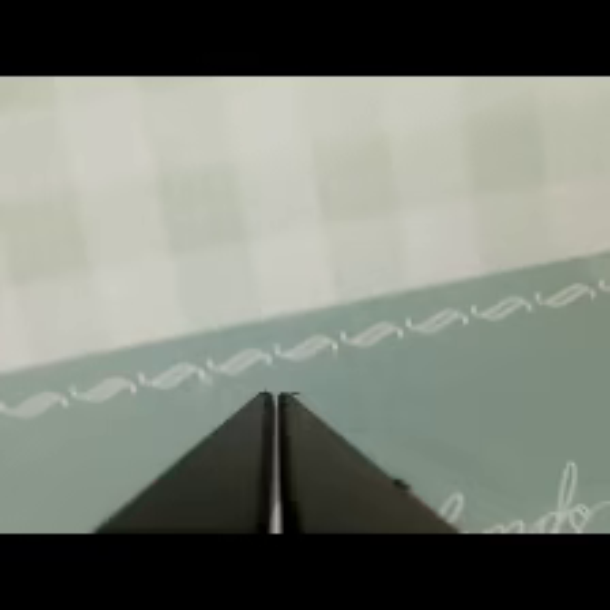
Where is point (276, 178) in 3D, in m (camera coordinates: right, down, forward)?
(-0.004, -0.070, 0.331)

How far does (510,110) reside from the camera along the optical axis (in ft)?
1.107

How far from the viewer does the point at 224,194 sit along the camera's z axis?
330 millimetres

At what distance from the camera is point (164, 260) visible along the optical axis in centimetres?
33.0

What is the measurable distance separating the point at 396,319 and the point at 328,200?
0.072 meters

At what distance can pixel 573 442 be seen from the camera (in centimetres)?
35.7

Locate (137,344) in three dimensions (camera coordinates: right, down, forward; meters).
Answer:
(-0.074, 0.015, 0.333)

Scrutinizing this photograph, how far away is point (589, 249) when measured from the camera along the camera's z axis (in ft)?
1.142

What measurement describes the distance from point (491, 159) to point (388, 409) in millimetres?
142

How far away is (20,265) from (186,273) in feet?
0.268

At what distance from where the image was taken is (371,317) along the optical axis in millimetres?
342

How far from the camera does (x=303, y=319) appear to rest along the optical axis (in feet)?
1.113

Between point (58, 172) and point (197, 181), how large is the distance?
0.068 metres

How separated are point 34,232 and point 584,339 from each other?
292 mm

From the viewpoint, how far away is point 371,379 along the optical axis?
0.345 meters

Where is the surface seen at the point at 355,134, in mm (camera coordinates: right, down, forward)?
(36, -92, 332)

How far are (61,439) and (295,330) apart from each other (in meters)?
0.132

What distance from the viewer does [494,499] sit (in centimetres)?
35.6
